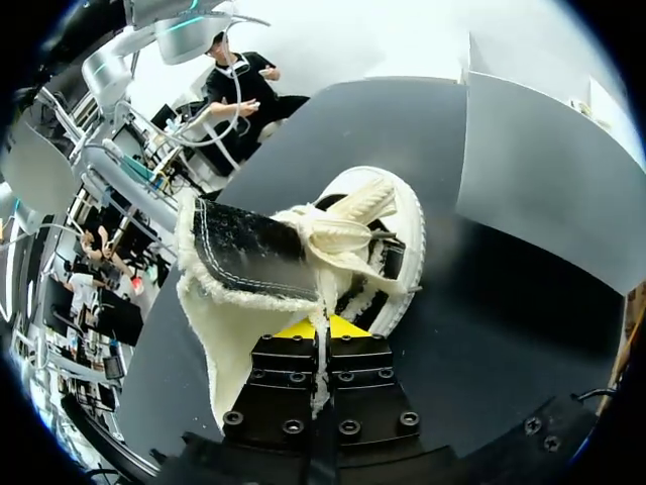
Input: please estimate depth for point (x=160, y=152)
Output: 236.9 cm
Input: Who is nearer to the camera, point (x=385, y=62) or point (x=441, y=261)?
Output: Point (x=441, y=261)
Input: distance from camera to point (x=262, y=181)?
Output: 33.6 cm
Input: Where along the depth axis is point (x=178, y=271), counting from the camera?
Output: 31.8 cm
Input: Estimate the extra distance from the camera to point (x=316, y=134) compared with point (x=489, y=317).
Output: 22.3 cm
Input: how far between point (x=262, y=181) and point (x=441, y=261)
Output: 29.0 cm
